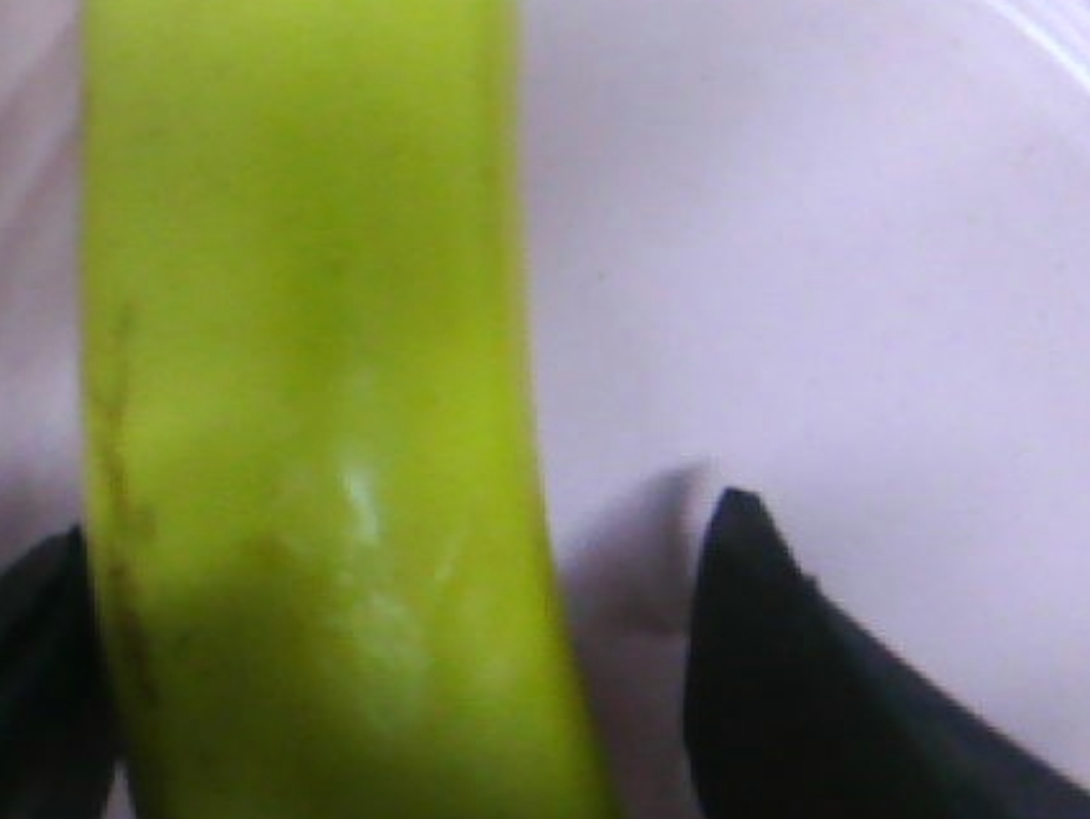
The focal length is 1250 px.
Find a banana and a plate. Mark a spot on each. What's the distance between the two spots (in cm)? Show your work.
Banana: at (295, 310), depth ≈ 9.7 cm
Plate: at (896, 262), depth ≈ 14.7 cm
Offset in the image plane ≈ 6.5 cm
Depth offset = 14.7 - 9.7 = 5.0 cm
Distance = √(offset in the image plane² + depth offset²) = √(6.5² + 5.0²) = 8.2 cm
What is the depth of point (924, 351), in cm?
14.7
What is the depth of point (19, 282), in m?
0.130
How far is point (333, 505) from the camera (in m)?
0.095
